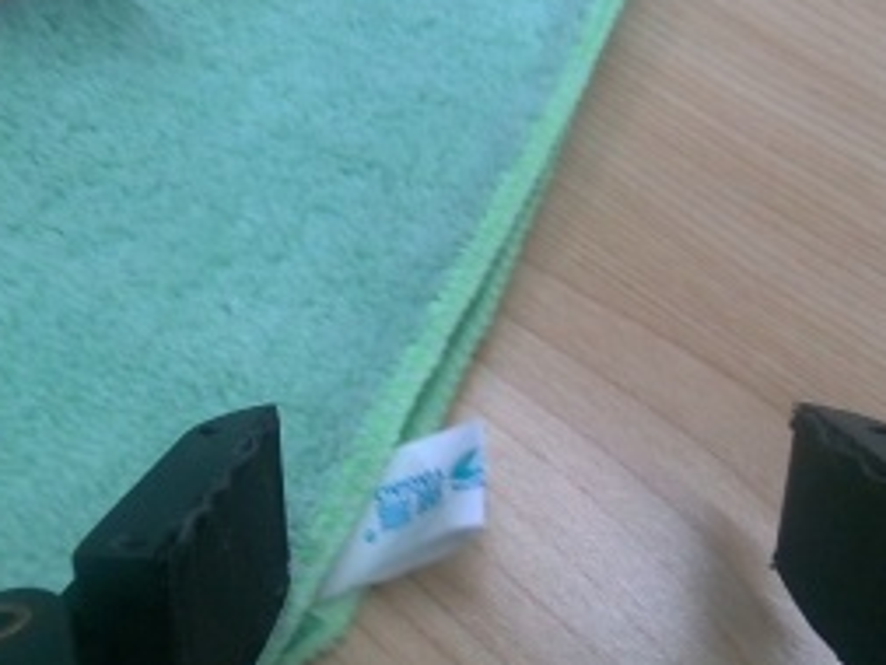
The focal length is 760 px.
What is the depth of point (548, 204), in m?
0.148
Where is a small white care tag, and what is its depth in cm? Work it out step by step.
Pixel: (425, 512)
Opposite edges: (385, 472), (423, 566)
Size in pixels = √((423 - 385)² + (566 - 472)²) = 101 px
Real size ≈ 1.6 cm
Distance = focal length × real size / size in pixels = 760 × 1.6 / 101 = 12.0 cm
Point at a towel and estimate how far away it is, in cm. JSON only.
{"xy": [166, 215], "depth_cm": 14.5}
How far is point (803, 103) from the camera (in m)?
0.158
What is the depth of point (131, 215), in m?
0.145
